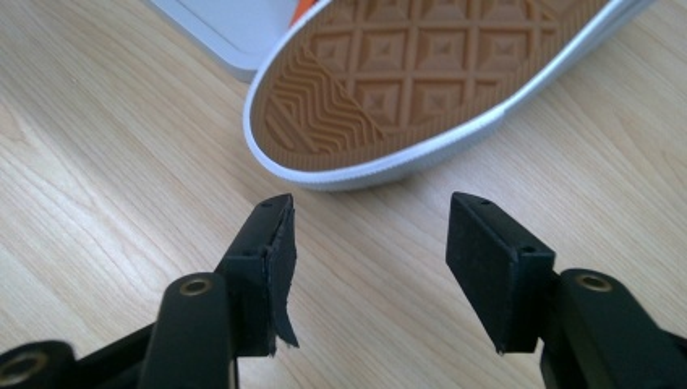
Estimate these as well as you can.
Tell me by how much the point at (198,195) is farther from the camera than the point at (396,21). Report lengths in m. Number only.
0.028
Give an estimate of the distance between the point at (198,195) and the point at (349,75). Report lengths in m. Number only.
0.096
Going by depth from the camera, is the point at (605,60) the nearer one relative to the point at (349,75)?
no
Can you measure the point at (605,60) to the point at (485,183)? Report lengths in m. Number only.
0.119
What's the 3D distance the point at (362,320) to the point at (341,232)? Report lengths in m. Number only.
0.044
Find the distance between the point at (341,232) and the camera. Report lengths in m. Number only.
0.180
